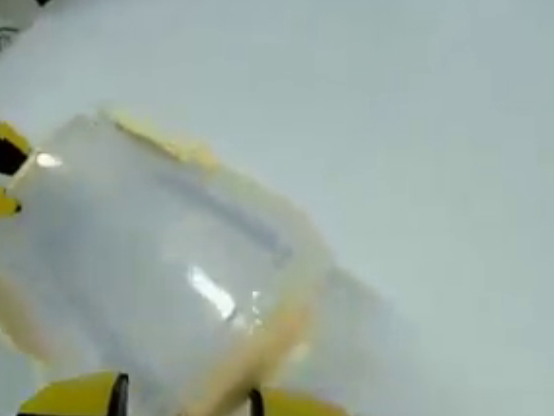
Need the camera-distance difference: the surface at (224, 72) minus the surface at (506, 321). Use a full sentence. Relative to the camera, the surface at (224, 72) is deeper than the surface at (506, 321) by 14.2 centimetres.
What distance separates the surface at (430, 2) from the camera? Use a full sentence. The depth of the surface at (430, 2) is 26.5 centimetres.
Distance, the surface at (224, 32) to the surface at (430, 2)? Use a full sentence. distance from the surface at (224, 32) to the surface at (430, 2) is roughly 17.3 centimetres
